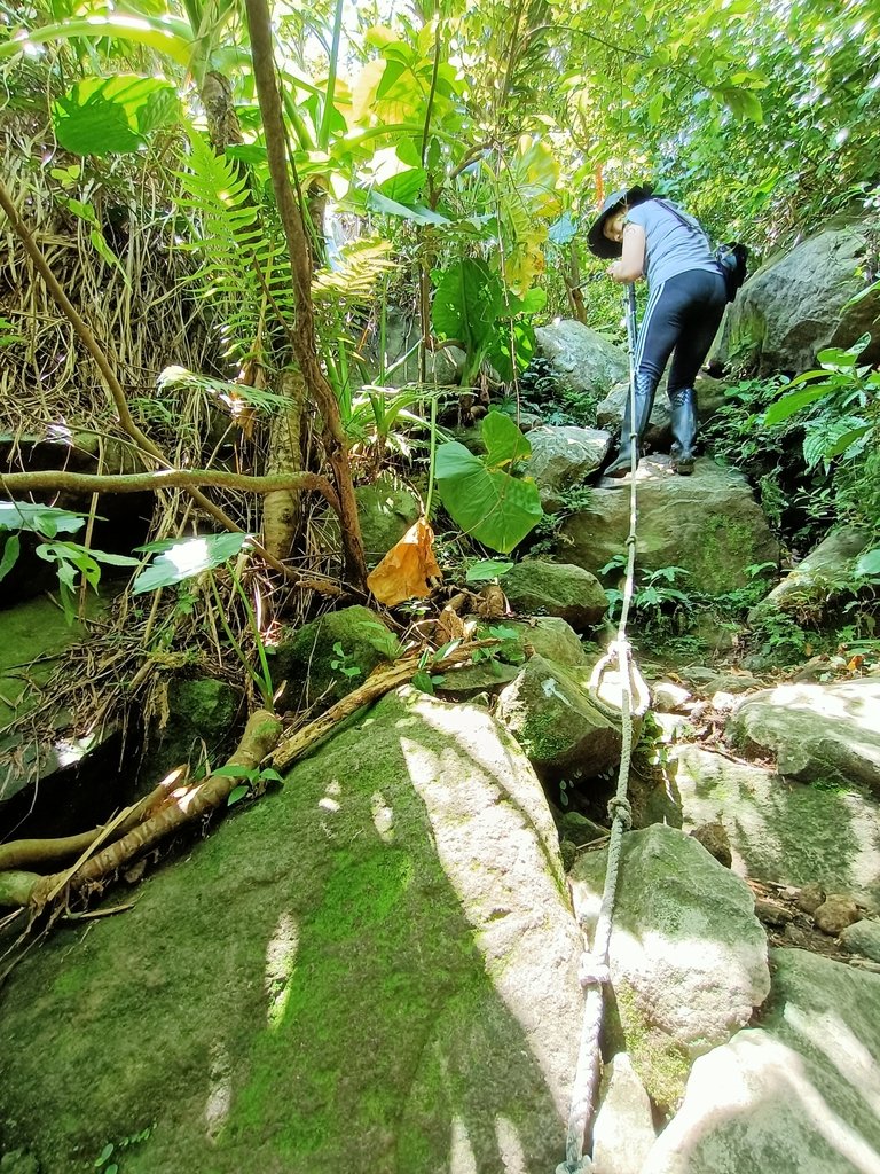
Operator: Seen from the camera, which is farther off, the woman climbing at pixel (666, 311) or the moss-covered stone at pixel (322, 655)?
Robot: woman climbing
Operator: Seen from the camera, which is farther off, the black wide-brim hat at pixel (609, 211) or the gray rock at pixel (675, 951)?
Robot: black wide-brim hat
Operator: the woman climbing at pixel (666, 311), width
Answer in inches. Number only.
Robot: 15.5
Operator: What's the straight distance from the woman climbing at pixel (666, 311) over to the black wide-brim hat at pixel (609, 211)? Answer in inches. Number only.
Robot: 34.8
